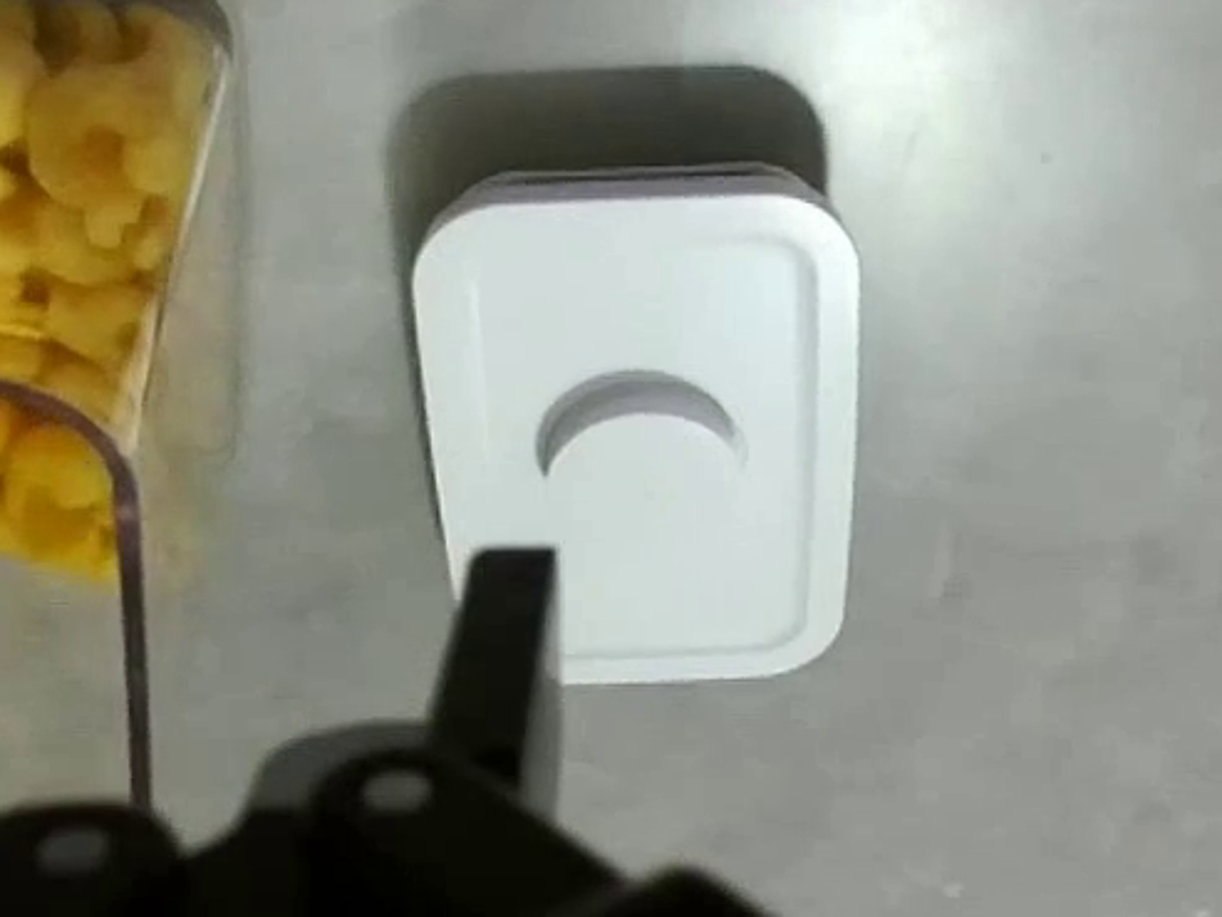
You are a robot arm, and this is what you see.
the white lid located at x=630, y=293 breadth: 107 mm.
